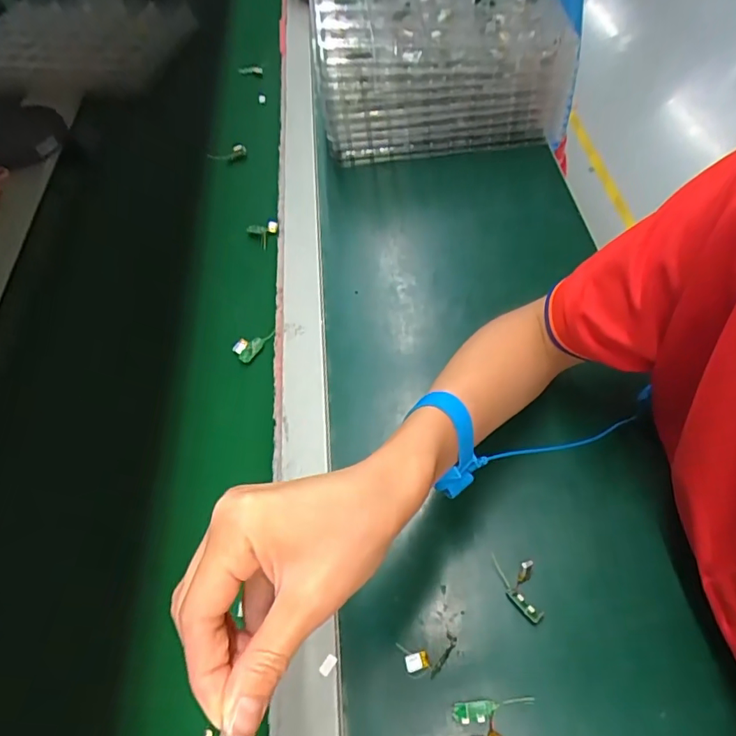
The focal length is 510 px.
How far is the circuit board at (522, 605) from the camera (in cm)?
35.5
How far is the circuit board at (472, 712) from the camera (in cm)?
32.3
